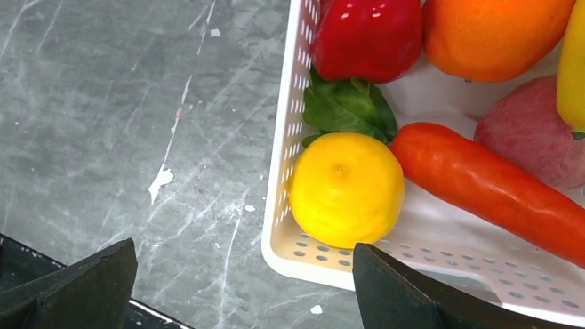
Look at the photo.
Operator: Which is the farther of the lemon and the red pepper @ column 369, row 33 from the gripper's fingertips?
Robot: the red pepper
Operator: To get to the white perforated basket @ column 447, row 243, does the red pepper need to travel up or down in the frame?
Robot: down
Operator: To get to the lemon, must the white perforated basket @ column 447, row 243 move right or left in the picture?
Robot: left
